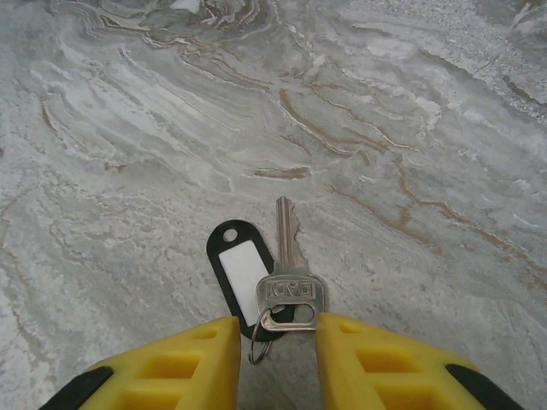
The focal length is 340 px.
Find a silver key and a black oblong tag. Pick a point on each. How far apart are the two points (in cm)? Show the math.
Silver key: at (289, 285), depth ≈ 12.2 cm
Black oblong tag: at (245, 230), depth ≈ 13.3 cm
Difference in the image plane ≈ 2.6 cm
Depth difference = 13.3 - 12.2 = 1.1 cm
Distance = √(difference in the image plane² + depth difference²) = √(2.6² + 1.1²) = 2.8 cm
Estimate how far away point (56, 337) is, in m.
0.124
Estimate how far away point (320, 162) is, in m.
0.145
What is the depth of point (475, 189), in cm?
13.0
